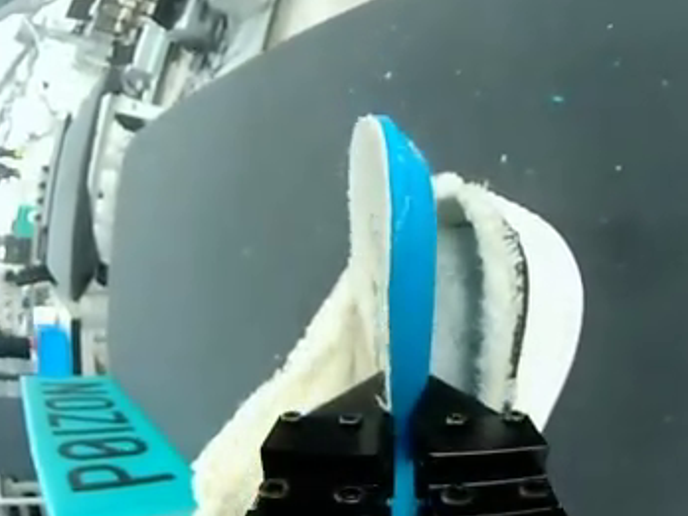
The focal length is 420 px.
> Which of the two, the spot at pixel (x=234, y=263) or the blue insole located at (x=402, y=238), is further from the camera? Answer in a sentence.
From the camera's viewpoint, the farther of the spot at pixel (x=234, y=263) and the blue insole located at (x=402, y=238) is the spot at pixel (x=234, y=263).
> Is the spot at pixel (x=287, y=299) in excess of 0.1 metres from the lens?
yes
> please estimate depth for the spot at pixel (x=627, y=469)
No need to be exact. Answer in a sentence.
From the viewpoint of this photo, the spot at pixel (x=627, y=469) is 11 centimetres away.
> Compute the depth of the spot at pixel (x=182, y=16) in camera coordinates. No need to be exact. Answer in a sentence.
Along the camera's viewing axis, the spot at pixel (x=182, y=16) is 185 centimetres out.
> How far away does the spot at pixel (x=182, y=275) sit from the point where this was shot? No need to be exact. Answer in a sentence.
The range from the camera to the spot at pixel (x=182, y=275) is 37 centimetres.
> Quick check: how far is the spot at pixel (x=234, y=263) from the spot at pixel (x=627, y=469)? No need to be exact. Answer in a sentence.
The real-world distance between the spot at pixel (x=234, y=263) and the spot at pixel (x=627, y=469) is approximately 27 centimetres.
